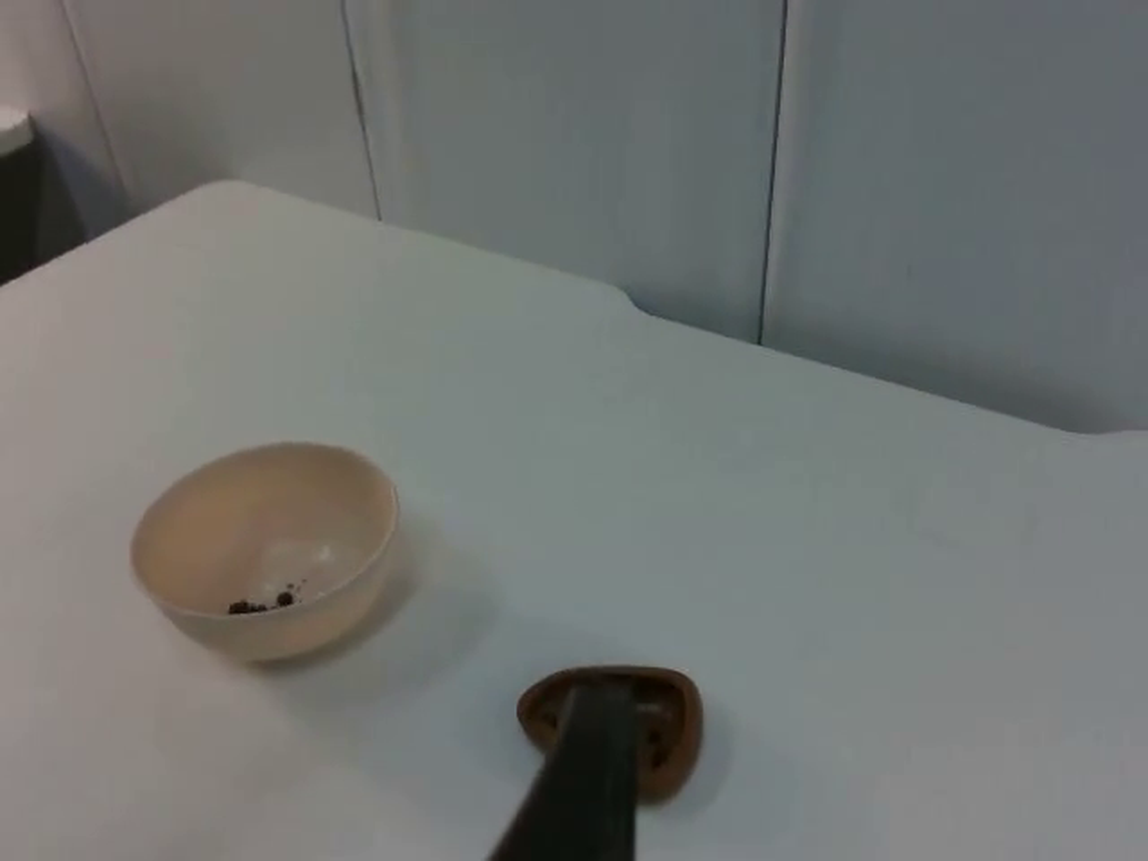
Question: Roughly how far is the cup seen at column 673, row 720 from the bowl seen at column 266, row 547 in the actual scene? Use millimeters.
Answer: 277 mm.

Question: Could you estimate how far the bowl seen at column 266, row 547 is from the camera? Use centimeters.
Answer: 66.6 cm.

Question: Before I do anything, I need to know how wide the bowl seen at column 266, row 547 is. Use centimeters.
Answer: 13.7 cm.

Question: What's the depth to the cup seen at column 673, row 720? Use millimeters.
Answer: 541 mm.

